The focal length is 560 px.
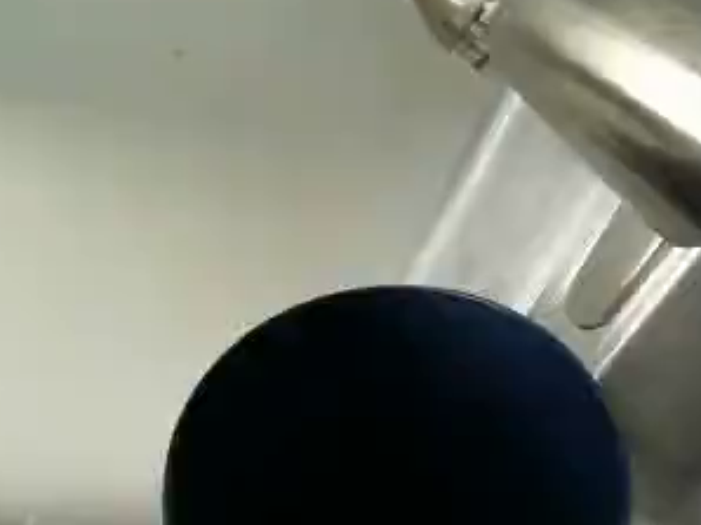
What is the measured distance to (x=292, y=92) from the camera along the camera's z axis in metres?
0.423

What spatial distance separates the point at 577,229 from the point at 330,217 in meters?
0.192

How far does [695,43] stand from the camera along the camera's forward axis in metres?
0.125

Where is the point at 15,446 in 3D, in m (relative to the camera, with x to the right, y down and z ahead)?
(-0.309, 0.169, 0.519)

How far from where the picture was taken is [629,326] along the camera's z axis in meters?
0.356

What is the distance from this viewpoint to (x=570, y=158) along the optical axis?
1.416 ft

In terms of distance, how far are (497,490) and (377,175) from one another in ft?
1.119

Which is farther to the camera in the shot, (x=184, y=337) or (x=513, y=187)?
(x=184, y=337)

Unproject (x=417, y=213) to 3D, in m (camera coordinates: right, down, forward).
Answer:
(0.055, -0.037, 0.471)

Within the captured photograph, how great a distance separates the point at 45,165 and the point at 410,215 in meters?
0.258

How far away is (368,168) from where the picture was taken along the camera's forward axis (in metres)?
0.451

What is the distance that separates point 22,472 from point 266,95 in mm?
418

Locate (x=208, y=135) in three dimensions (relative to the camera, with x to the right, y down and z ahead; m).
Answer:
(-0.096, -0.082, 0.428)

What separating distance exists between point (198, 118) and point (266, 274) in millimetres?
122

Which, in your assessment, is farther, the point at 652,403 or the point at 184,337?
the point at 184,337

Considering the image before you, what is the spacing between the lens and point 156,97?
0.414 m

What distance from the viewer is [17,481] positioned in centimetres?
53.8

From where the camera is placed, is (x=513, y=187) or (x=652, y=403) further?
(x=513, y=187)

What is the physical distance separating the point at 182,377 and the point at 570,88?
441mm

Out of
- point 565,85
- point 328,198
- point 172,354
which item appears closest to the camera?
point 565,85

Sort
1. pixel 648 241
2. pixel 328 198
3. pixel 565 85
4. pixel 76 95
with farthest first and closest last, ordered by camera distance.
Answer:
pixel 328 198 > pixel 76 95 > pixel 648 241 > pixel 565 85

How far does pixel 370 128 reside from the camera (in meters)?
0.439

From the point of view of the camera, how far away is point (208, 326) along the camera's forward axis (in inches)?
19.34
